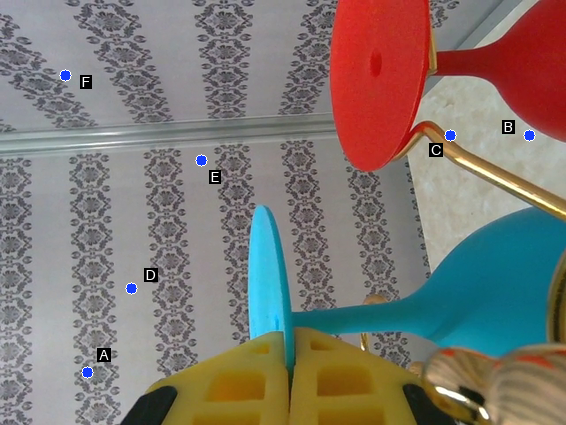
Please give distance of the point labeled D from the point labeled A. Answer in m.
~0.155m.

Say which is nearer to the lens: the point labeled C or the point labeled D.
The point labeled C.

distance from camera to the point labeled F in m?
~0.489m.

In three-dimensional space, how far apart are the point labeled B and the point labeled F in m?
~0.615m.

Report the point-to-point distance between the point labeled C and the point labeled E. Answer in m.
~0.450m.

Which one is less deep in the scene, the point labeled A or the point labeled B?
The point labeled B.

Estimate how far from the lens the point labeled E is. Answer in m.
~0.689m.

